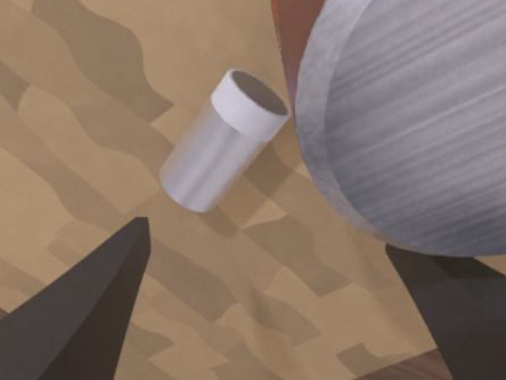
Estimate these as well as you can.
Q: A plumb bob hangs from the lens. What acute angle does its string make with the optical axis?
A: about 35 deg
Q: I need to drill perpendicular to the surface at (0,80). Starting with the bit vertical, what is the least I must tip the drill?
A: about 0 deg
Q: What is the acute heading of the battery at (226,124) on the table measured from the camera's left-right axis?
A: about 54 deg
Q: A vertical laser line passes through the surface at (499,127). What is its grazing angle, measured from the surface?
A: about 90 deg
